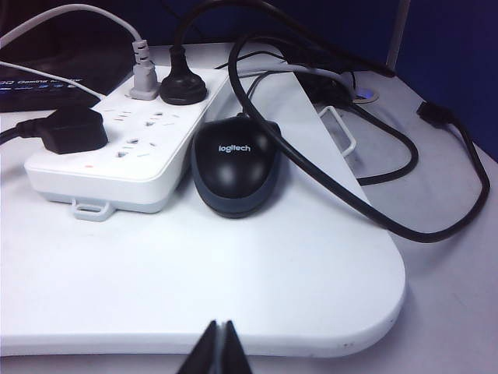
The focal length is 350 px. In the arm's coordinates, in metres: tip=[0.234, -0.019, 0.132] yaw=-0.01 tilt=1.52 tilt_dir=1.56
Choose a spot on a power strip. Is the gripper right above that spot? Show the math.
Power strip: at (125, 148)
Where the gripper would land: below the picture
Error right in the picture: about -0.078 m
Error up in the picture: about 0.147 m
Picture right, in the arm's axes = (cos(yaw), sin(yaw)) = (cos(-0.01), sin(-0.01)) = (1.000, -0.010)
Picture up, in the arm's axes = (-sin(yaw), cos(yaw)) = (0.010, 1.000)
Move = error right * picture right + error up * picture up = -0.078 * (1.000, -0.010) + 0.147 * (0.010, 1.000) = (-0.077, 0.148) m
Target = tip + move = (0.234, -0.019) + (-0.077, 0.148) = (0.157, 0.129) m
Distance to move = sqrt((-0.077)^2 + 0.148^2) = 0.167 m
Lined up (within 0.02 m)? 0.167 >= 0.02, so no
